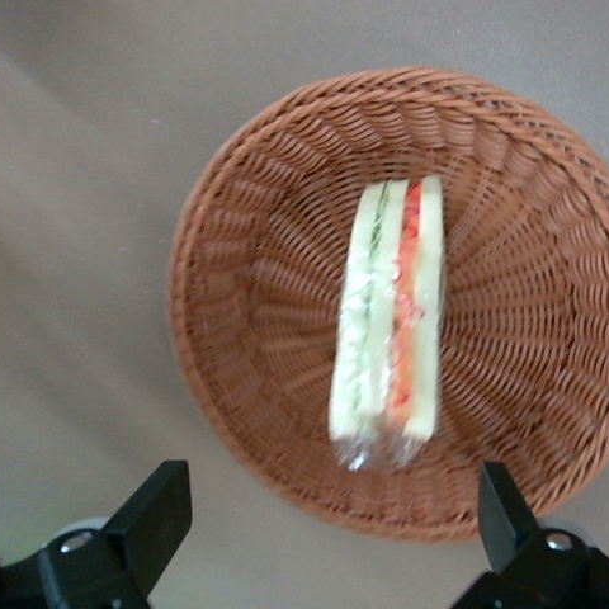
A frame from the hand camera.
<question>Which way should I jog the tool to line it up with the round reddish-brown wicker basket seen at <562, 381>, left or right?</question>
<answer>For the round reddish-brown wicker basket seen at <562, 381>, it's right.</answer>
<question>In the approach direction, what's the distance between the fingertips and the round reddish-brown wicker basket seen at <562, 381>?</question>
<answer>15.3 centimeters more.</answer>
